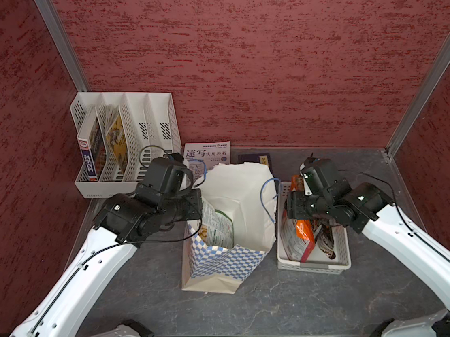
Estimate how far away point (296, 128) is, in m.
1.20
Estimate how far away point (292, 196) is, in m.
0.69
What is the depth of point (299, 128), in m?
1.20
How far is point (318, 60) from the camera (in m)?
0.96
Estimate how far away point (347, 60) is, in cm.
96.4
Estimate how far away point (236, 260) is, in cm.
71.0
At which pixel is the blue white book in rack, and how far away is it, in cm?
(90, 139), 94.4 cm
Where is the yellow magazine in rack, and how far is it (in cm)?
(116, 134), 100.5 cm
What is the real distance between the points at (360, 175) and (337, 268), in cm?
45.2
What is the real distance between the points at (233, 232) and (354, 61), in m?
0.69
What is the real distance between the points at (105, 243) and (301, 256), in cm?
59.0
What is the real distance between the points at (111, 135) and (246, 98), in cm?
49.0
